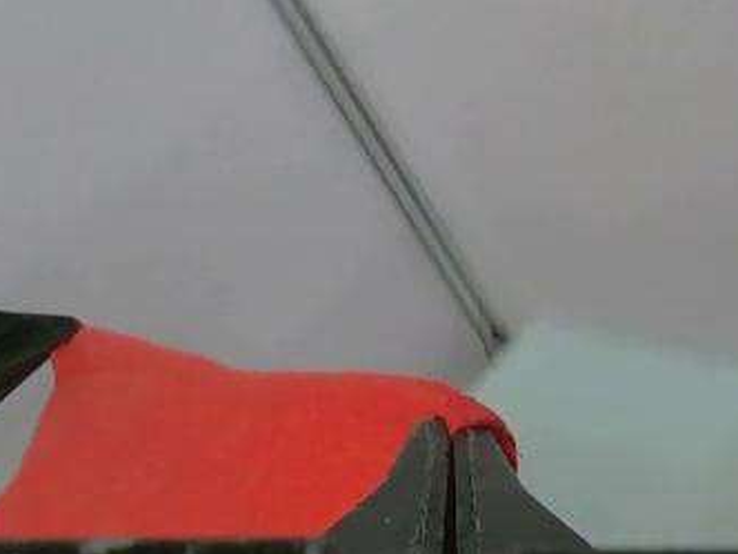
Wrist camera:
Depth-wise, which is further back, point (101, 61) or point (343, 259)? point (343, 259)
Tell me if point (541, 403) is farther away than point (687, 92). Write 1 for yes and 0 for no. 1
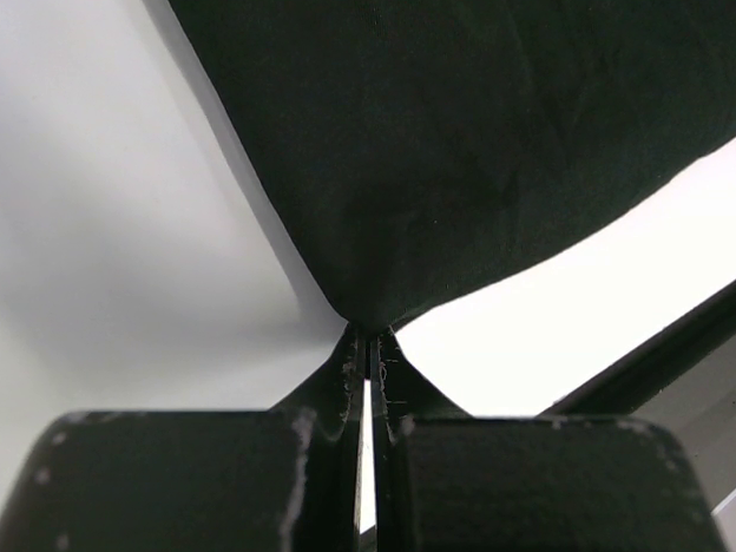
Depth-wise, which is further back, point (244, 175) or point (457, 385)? point (457, 385)
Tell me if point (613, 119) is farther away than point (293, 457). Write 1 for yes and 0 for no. 1
